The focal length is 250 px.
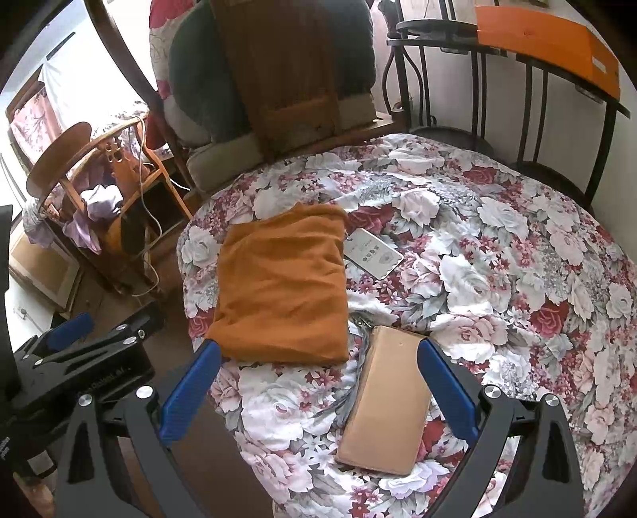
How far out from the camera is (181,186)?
0.858 metres

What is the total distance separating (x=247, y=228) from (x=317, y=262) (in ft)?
0.376

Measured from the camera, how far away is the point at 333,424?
20.5 cm

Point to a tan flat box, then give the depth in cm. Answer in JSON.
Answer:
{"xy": [388, 403], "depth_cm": 21.0}

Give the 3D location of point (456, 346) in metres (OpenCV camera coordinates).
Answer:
(0.160, 0.088, 0.247)

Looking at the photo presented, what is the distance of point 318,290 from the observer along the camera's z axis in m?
0.259

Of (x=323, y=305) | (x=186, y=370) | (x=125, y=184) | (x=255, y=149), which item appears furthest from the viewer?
(x=125, y=184)

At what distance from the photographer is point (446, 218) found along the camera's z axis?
0.310 m

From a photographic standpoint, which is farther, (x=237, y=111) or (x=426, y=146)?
(x=426, y=146)

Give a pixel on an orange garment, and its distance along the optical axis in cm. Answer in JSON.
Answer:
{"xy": [283, 287], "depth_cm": 26.7}

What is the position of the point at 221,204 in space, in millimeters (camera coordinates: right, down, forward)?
(-161, -112, 377)

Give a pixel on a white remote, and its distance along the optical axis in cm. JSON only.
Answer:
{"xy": [372, 253], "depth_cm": 31.3}

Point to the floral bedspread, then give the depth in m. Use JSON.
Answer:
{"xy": [498, 259], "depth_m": 0.271}

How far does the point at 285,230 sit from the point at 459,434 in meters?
0.277

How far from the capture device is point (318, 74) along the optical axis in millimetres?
339

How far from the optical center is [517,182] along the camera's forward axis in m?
0.354

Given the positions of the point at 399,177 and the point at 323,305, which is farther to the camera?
the point at 399,177

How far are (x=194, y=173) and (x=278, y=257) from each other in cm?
28.8

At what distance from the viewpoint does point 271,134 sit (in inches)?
15.92

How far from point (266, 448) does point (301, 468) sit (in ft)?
0.132

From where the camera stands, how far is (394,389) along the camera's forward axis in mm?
219
